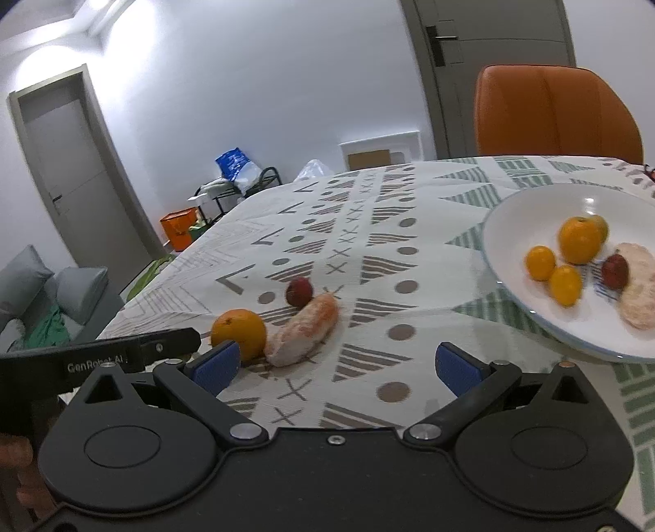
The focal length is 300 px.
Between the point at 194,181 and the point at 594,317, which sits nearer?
the point at 594,317

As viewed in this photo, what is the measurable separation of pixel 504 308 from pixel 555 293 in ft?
0.126

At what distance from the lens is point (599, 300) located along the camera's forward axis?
6.07 inches

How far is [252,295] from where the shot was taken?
28.6 centimetres

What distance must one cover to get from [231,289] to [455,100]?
5.073ft

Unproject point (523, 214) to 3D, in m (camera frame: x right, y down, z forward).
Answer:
(0.159, -0.048, 0.222)

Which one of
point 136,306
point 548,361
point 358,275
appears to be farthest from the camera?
point 136,306

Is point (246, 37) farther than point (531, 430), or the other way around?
point (246, 37)

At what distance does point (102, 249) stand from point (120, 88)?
4.543 feet

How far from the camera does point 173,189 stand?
223.2 centimetres

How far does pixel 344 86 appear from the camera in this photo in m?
1.461

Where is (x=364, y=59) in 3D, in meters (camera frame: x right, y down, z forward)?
(0.145, -1.115, 1.333)

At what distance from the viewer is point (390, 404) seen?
0.158 m

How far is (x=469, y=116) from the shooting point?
135.0 centimetres

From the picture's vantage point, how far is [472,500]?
0.118ft

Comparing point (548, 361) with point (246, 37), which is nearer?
point (548, 361)

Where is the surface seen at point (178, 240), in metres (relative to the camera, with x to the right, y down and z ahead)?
(-1.366, -0.259, 2.376)

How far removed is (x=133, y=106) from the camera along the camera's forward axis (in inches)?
71.49

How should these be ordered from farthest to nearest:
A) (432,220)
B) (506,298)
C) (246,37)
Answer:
(246,37) → (432,220) → (506,298)

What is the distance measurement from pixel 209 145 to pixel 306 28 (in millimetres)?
1057

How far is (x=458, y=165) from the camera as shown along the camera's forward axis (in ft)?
1.369

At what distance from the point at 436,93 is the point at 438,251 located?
1.470 metres

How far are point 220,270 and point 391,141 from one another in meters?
1.481
